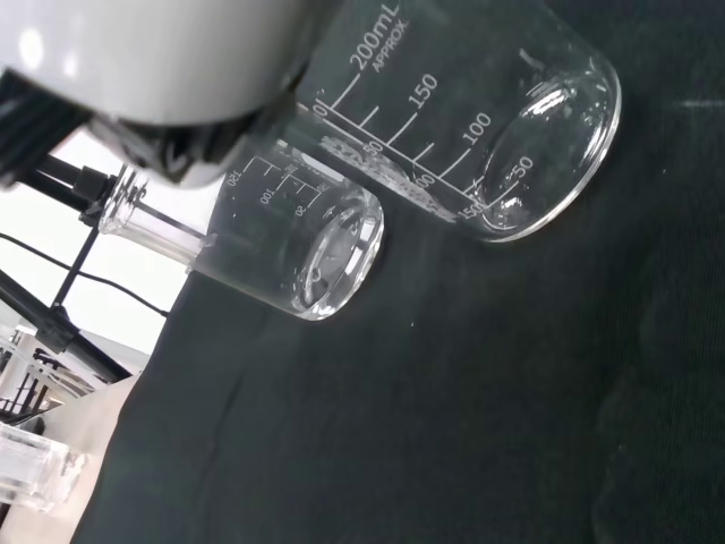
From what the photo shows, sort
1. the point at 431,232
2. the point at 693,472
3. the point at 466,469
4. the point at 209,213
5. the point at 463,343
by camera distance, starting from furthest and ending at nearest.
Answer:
the point at 209,213 → the point at 431,232 → the point at 463,343 → the point at 466,469 → the point at 693,472

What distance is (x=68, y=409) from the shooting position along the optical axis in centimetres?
84.3

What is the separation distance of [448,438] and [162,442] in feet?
0.904

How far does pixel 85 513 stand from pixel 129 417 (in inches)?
2.80

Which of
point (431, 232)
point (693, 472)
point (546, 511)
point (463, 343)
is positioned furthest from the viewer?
point (431, 232)

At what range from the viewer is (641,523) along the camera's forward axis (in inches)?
5.00

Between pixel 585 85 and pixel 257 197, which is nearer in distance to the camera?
pixel 585 85

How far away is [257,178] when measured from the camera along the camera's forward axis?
0.979 feet

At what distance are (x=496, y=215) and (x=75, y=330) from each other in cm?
60.1

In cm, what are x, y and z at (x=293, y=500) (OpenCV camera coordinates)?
(-2.5, 8.0, 24.4)

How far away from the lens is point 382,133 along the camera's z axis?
0.170m

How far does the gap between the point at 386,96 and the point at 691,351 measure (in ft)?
0.282

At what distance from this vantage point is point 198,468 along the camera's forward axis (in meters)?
0.341

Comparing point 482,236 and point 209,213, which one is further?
point 209,213

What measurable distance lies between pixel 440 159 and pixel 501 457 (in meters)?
0.075

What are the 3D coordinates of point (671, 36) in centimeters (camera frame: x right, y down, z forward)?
(7.9, -6.2, 18.2)

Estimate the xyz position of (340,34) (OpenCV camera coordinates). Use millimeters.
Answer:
(-6, -53, 155)

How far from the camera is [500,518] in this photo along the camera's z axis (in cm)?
15.7

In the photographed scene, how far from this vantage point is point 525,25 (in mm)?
173

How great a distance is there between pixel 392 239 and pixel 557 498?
14.1 centimetres

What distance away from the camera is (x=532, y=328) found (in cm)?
17.6

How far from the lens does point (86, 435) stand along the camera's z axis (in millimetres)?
667

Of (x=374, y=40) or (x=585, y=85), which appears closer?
(x=374, y=40)
